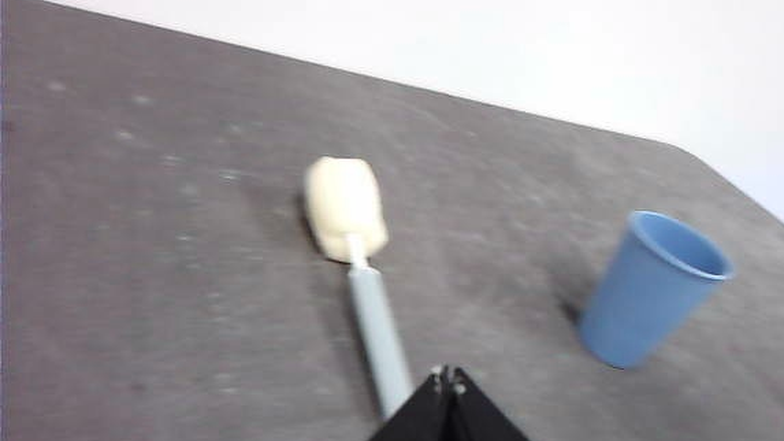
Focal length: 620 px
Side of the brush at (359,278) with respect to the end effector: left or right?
Left
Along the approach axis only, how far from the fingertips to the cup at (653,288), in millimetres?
304 millimetres
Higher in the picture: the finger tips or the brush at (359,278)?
The brush at (359,278)
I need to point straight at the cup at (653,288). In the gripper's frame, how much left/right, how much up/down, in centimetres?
15.0 centimetres to the right and 10.4 centimetres down
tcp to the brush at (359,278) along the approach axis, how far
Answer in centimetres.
27.3 centimetres
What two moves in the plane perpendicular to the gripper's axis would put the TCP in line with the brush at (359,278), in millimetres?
60 millimetres to the left and 84 millimetres down
